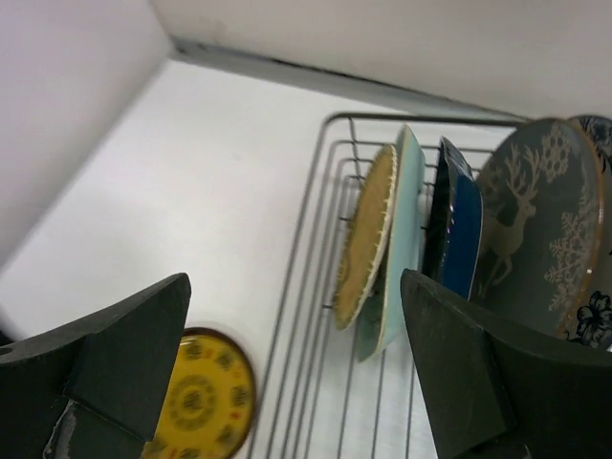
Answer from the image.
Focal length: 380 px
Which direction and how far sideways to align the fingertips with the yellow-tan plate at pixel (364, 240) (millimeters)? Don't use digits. right: fifty-five millimetres
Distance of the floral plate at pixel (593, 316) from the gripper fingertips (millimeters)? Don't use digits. one hundred eighty-eight millimetres
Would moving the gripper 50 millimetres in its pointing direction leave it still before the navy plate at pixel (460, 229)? yes
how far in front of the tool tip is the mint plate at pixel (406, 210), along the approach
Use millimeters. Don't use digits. one hundred twenty-six millimetres
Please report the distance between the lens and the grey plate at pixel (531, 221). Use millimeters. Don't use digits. three hundred five millimetres
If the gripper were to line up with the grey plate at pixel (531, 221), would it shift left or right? right
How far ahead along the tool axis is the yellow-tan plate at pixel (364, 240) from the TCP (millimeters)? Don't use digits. one hundred twenty-five millimetres
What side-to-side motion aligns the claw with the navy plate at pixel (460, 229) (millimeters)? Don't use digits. right: one hundred twenty-four millimetres
